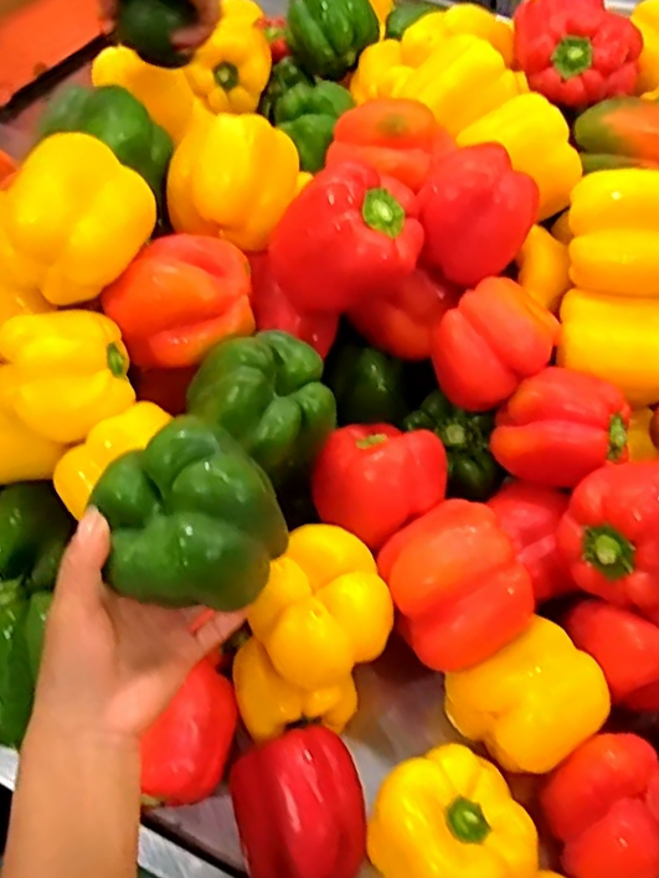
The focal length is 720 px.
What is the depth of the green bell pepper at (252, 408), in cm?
48.5
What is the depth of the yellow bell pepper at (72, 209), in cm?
46.6
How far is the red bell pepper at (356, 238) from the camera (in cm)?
49.8
